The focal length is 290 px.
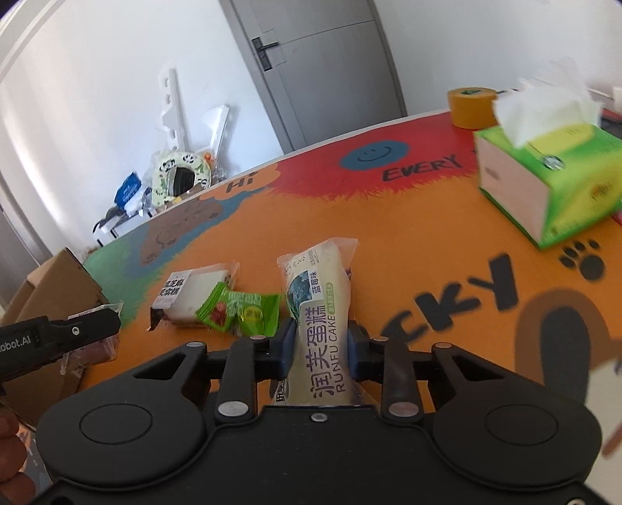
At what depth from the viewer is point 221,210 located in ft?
1.291

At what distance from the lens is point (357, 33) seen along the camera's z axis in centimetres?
137.1

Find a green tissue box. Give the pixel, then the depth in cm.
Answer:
(548,178), 12.9 cm

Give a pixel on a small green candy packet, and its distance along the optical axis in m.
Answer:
(241,312), 0.183 m

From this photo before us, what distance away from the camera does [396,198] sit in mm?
268

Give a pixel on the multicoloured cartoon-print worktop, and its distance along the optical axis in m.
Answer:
(408, 248), 0.212 m

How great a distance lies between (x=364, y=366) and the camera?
9.2cm

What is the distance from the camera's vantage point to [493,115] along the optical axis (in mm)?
321

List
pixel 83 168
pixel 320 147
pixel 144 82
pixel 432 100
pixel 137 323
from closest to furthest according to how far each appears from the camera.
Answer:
pixel 137 323
pixel 320 147
pixel 432 100
pixel 144 82
pixel 83 168

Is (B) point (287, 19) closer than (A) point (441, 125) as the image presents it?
No

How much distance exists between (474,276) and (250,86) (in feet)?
5.862

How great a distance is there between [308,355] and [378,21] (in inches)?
76.08

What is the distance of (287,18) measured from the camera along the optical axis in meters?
1.277

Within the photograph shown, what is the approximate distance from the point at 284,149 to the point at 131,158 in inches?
43.80

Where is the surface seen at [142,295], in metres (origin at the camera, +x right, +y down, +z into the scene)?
(-0.209, 0.047, 0.296)

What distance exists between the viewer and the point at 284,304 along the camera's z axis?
210 millimetres

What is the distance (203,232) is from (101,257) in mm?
319

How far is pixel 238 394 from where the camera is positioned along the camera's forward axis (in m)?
0.062

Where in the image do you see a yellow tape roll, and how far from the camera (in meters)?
(470, 107), 0.324 meters

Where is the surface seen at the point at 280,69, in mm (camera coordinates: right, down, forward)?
(-236, -1129, 1479)

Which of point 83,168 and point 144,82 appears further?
point 83,168

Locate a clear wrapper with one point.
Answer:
(323, 307)

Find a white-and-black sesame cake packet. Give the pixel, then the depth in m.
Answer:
[194, 293], 0.212 m
